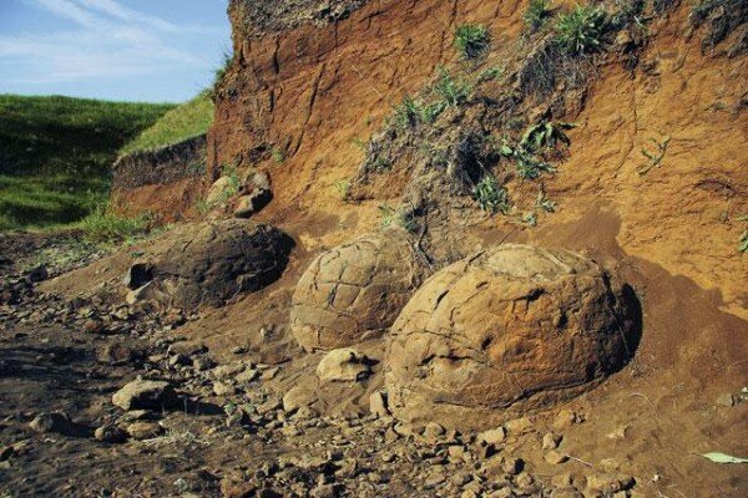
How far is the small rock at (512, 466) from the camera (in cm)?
404.3
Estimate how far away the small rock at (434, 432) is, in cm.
446.9
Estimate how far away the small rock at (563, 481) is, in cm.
385.9
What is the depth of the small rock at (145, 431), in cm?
452.0
